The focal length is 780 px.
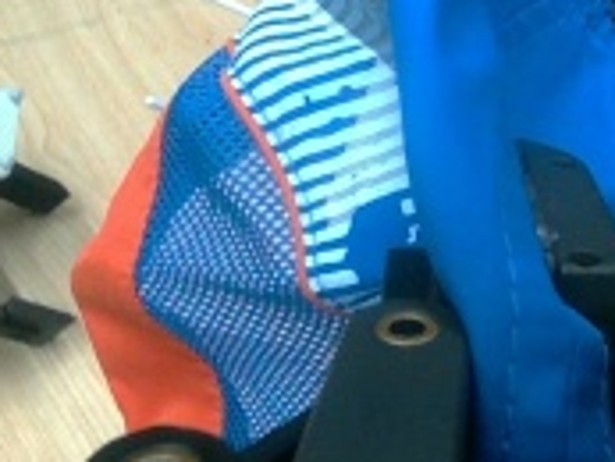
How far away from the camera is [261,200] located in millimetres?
118

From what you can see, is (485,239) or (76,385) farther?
(76,385)

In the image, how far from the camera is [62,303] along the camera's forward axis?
0.475 metres

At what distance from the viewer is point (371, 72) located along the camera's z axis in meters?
0.117

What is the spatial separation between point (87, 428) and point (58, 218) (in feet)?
0.482

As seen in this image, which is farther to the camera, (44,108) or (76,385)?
(44,108)

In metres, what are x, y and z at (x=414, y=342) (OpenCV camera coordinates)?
(0.010, 0.010, 0.072)

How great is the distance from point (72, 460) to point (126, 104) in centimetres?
26.9

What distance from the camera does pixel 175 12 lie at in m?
0.664

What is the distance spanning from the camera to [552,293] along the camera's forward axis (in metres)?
0.081

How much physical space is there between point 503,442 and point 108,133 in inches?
20.54

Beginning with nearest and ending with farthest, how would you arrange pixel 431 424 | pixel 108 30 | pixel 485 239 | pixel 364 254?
1. pixel 431 424
2. pixel 485 239
3. pixel 364 254
4. pixel 108 30

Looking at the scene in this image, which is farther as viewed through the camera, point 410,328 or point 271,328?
point 271,328

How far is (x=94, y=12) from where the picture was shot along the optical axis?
65.3cm

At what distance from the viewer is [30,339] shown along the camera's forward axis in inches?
17.31

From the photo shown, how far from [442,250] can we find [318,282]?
0.027 meters

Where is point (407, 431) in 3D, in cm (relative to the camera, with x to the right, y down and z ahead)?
(0.8, 1.6, 6.1)

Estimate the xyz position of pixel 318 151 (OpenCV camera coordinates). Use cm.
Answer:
(0.2, -1.2, 11.5)

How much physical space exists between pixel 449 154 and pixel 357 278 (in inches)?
0.96

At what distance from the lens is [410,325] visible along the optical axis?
0.076 meters

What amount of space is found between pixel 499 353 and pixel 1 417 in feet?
1.305

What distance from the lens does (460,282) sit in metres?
0.081

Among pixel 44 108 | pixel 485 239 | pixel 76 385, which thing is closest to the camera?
pixel 485 239
